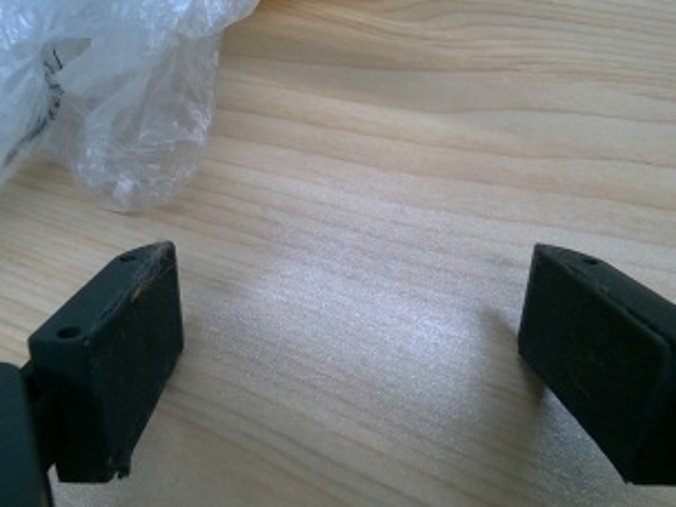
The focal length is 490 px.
How far into the scene is the spot at 190,474, counting from the camera (centimetres)?
Answer:
9.0 centimetres.
Which is the more distant of the spot at 672,263 and the spot at 187,476?
Answer:
The spot at 672,263.
Quick one: depth of the spot at 185,132 (centimetres)?
Answer:
12.2 centimetres.
nearer the camera? the spot at 399,152 or the spot at 441,343
Answer:
The spot at 441,343.
Roughly how far is the spot at 672,263 from the spot at 185,132 in the actual scene (centimetres)?
Answer:
12.3 centimetres.
Please report the distance between the lens and the spot at 52,143. (in centimetres)
Answer:
11.6 centimetres.
